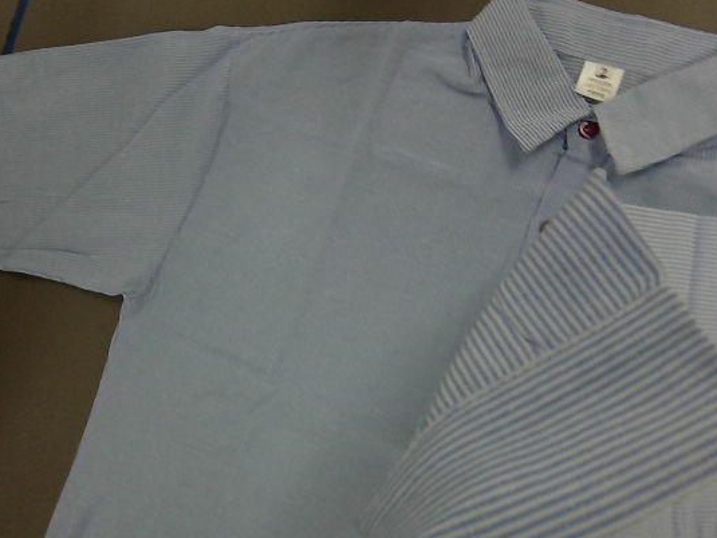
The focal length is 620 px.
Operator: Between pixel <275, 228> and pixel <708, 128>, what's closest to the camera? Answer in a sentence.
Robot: For pixel <275, 228> versus pixel <708, 128>, closer to the camera is pixel <708, 128>.
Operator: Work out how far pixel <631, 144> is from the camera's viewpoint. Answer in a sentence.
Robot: The range from the camera to pixel <631, 144> is 15.5 inches.
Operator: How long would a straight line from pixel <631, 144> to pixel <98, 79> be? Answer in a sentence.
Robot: The 3D distance between pixel <631, 144> and pixel <98, 79> comes to 16.1 inches.
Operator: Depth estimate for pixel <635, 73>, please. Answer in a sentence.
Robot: Seen from the camera, pixel <635, 73> lies at a depth of 16.1 inches.
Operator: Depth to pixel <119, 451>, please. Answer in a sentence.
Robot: The camera is separated from pixel <119, 451> by 18.5 inches.
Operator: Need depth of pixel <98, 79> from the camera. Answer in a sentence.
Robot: The estimated depth of pixel <98, 79> from the camera is 19.9 inches.
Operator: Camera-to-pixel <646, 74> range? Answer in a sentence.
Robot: Looking through the camera, pixel <646, 74> is about 16.0 inches away.
